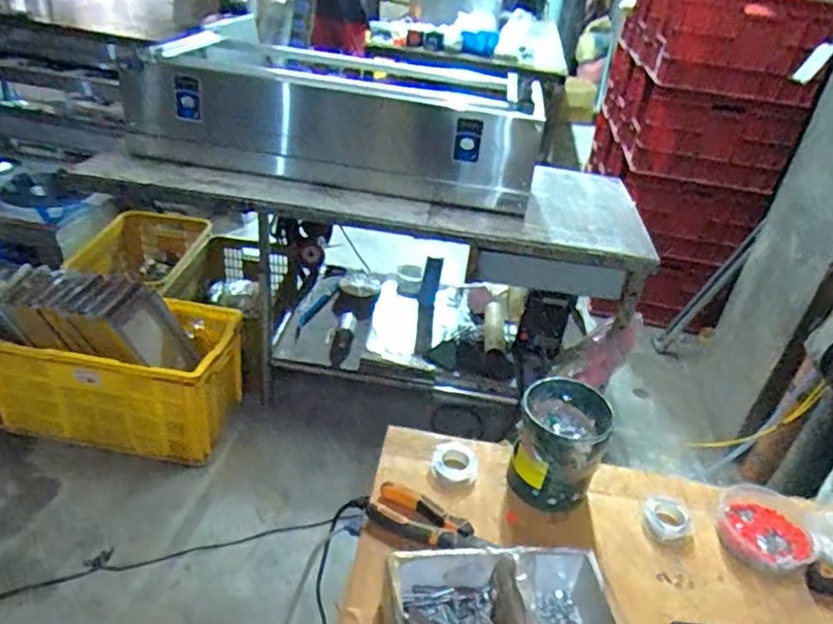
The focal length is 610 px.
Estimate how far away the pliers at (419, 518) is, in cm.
72.3
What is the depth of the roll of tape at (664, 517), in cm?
77.4
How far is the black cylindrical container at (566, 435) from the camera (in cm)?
79.0
